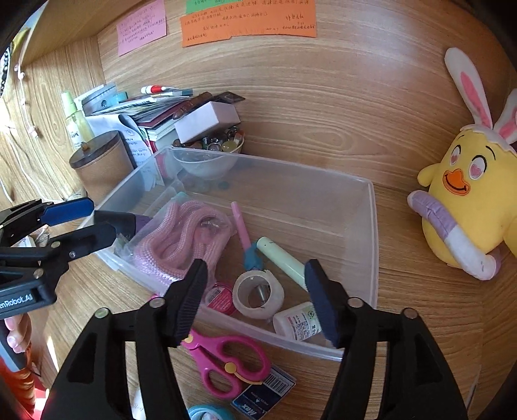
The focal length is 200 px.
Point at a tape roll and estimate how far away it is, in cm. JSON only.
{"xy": [252, 279], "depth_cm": 15.3}
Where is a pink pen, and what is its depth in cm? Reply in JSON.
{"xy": [241, 228], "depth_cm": 22.0}
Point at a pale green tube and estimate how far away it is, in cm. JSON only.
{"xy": [280, 257], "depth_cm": 17.9}
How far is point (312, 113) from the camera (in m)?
0.251
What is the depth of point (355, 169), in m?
0.283
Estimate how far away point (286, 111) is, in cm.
26.4
